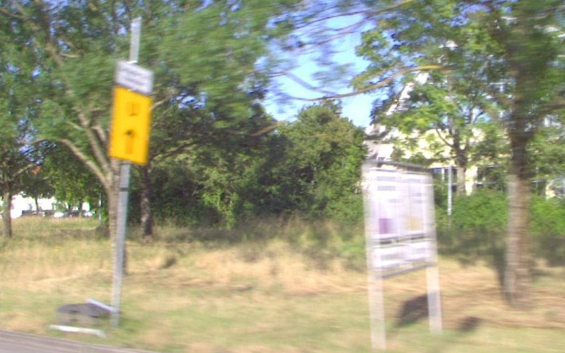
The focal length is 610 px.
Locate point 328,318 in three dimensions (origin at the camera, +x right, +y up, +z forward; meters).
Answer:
(0.66, -1.95, 8.65)

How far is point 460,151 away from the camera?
29602 mm

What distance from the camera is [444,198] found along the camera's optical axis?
96.2ft

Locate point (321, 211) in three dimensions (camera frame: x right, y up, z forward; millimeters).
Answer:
(2162, -1852, 33757)

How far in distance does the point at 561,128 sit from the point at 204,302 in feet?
70.7

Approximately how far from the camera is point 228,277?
13.5 metres

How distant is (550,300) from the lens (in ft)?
32.5

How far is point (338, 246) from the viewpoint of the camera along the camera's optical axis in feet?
64.3

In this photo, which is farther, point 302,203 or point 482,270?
point 302,203

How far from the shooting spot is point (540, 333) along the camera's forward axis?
24.3 feet

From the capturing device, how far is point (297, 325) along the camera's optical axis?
8.17 m

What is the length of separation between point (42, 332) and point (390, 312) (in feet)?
16.2

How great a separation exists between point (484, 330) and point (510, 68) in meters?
3.79

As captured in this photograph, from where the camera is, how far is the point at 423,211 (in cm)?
748

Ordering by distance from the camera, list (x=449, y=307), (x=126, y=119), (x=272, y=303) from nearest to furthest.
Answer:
(x=126, y=119)
(x=449, y=307)
(x=272, y=303)

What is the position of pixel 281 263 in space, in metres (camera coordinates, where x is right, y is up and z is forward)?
(-0.03, -1.94, 14.04)

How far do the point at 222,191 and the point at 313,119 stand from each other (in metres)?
8.01

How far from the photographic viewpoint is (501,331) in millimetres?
7770

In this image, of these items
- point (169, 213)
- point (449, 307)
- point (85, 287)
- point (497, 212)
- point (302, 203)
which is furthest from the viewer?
point (169, 213)

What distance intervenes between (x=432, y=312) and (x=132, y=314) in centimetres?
449

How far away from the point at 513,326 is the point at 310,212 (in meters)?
25.9

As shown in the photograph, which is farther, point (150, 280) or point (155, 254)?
point (155, 254)
